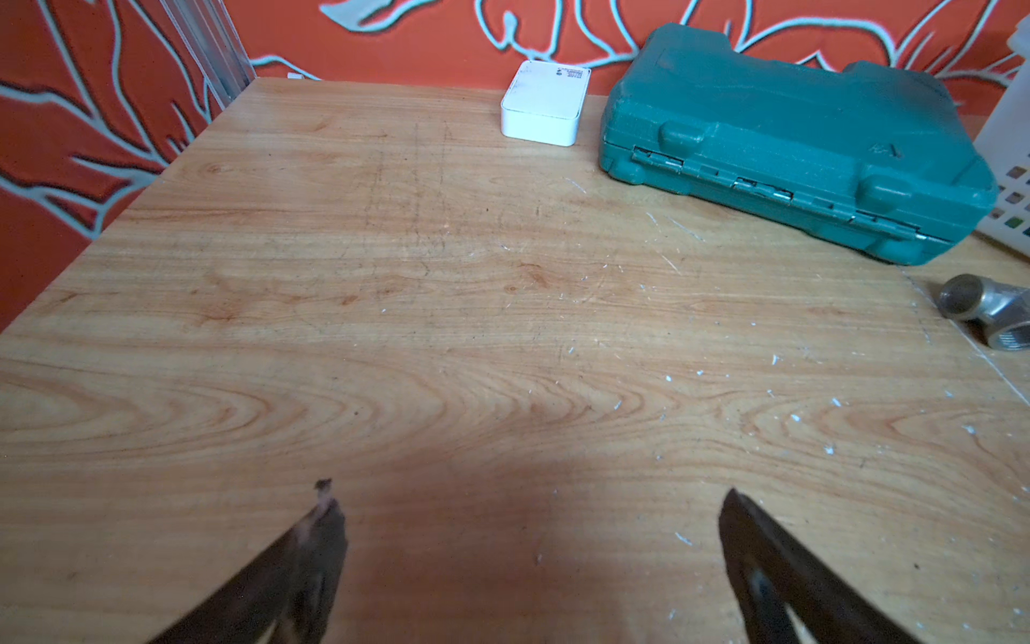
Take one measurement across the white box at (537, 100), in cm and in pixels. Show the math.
Real span ≈ 7.1 cm
Edge pixels: (504, 94), (581, 108)
Apparent span = sqrt((581 - 504)^2 + (108 - 94)^2) = 78 px
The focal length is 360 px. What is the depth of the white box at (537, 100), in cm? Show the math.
Depth = focal length * real span / apparent span = 360 * 7.1 / 78 = 32.8 cm
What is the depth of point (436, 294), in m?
0.219
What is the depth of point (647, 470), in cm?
16.4
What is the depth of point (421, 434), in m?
0.170
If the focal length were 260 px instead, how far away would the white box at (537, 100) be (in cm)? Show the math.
Depth = focal length * real span / apparent span = 260 * 7.1 / 78 = 23.7 cm
